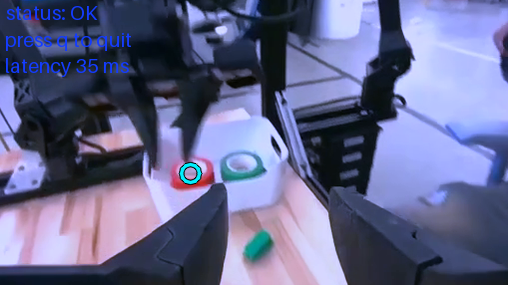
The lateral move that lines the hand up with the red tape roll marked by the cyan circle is ten centimetres to the left.
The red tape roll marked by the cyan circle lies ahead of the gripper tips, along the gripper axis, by thirty-three centimetres.
